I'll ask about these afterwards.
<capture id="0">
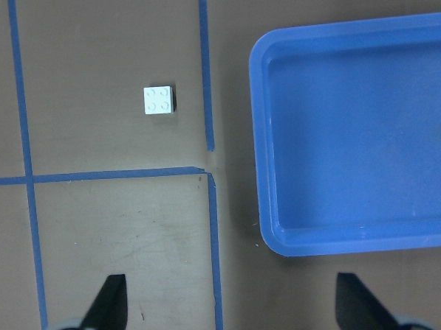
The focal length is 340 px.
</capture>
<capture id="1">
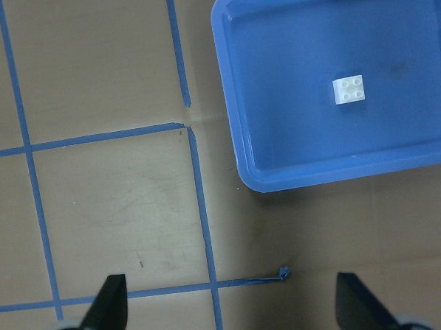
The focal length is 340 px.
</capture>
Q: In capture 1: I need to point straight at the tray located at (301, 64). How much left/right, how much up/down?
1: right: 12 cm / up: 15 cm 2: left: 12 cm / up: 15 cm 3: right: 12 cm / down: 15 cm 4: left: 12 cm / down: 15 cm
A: 1: right: 12 cm / up: 15 cm
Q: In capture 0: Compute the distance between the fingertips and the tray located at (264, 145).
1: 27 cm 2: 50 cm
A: 1: 27 cm
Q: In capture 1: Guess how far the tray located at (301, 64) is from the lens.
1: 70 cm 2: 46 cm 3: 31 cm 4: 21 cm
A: 2: 46 cm
